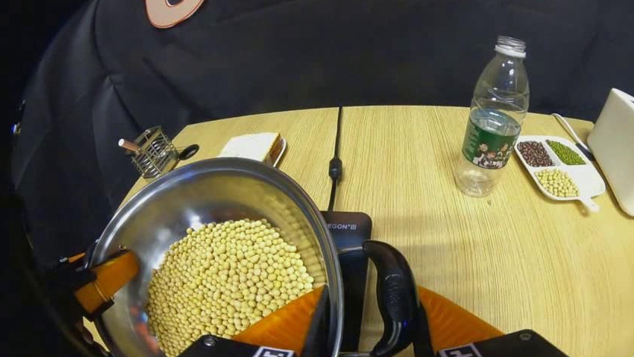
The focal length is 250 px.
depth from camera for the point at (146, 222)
The point at (146, 222) sits about 8.9 inches away.
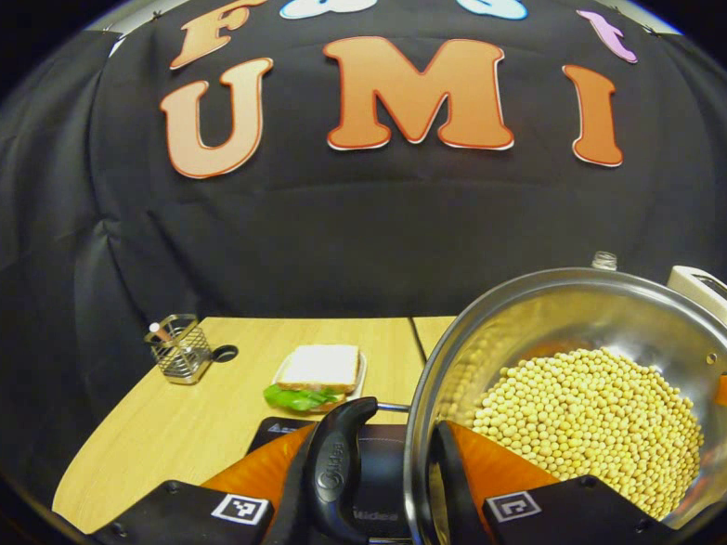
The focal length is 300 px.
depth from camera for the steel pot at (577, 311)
The steel pot at (577, 311) sits about 7.4 inches away.
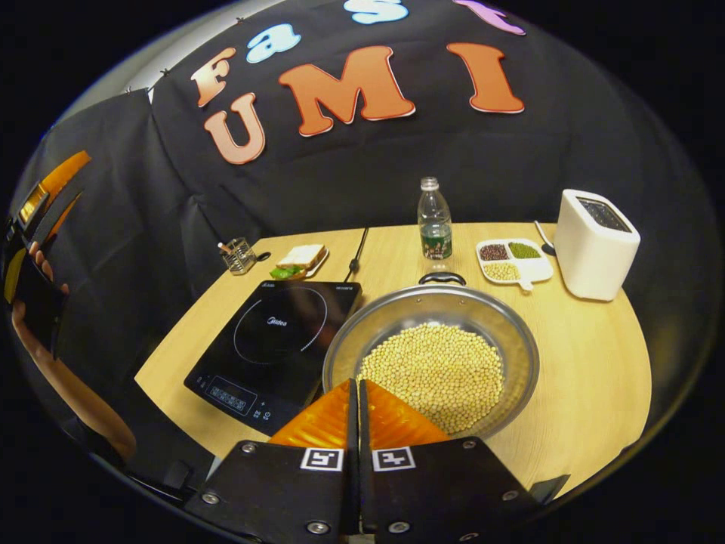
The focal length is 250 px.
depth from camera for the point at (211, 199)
The point at (211, 199) sits about 31.6 inches away.
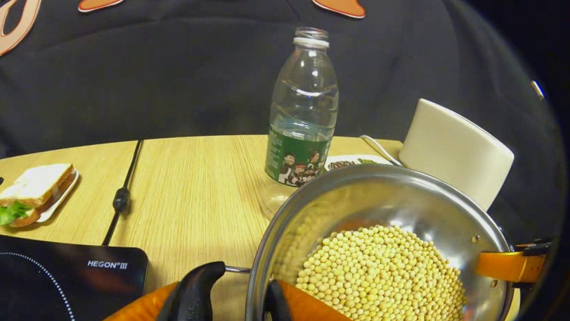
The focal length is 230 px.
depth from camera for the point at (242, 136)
The point at (242, 136) sits about 18.3 inches away.
